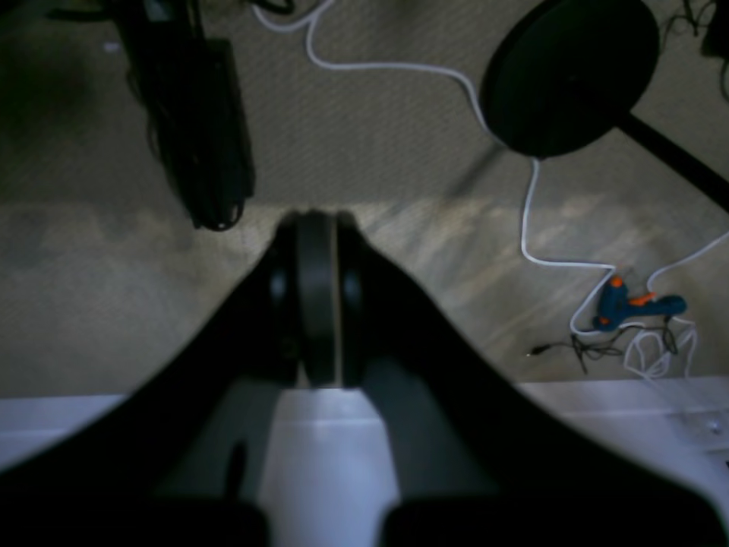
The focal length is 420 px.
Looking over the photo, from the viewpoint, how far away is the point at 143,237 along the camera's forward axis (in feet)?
2.201

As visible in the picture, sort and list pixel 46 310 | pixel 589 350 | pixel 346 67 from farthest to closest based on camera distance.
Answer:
pixel 589 350 > pixel 46 310 > pixel 346 67

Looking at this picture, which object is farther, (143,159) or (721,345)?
(721,345)

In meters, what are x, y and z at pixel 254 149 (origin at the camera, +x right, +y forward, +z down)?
(-0.163, 0.599, -0.182)

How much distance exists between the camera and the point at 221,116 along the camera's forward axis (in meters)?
0.499

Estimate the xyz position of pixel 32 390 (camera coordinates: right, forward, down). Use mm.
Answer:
(-779, 910, 274)

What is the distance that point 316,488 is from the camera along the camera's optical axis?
0.940m

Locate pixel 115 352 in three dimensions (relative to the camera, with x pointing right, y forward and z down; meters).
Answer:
(-0.539, 0.855, 0.170)

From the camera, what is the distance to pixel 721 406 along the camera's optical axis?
1139 millimetres

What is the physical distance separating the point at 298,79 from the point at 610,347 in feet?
3.153

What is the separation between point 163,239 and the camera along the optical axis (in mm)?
679

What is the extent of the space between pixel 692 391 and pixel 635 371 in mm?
160

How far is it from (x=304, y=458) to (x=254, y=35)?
0.863 m

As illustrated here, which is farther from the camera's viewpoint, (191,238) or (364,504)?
(364,504)

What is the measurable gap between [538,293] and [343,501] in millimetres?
624

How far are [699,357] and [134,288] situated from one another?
1.353 metres

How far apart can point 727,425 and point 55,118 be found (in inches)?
61.59

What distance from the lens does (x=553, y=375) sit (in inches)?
44.20

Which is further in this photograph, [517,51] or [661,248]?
[661,248]

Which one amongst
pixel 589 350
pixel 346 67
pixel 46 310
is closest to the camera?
pixel 346 67

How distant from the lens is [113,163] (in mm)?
578

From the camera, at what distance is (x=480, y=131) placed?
63.1cm

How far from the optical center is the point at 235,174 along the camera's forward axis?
56.4cm
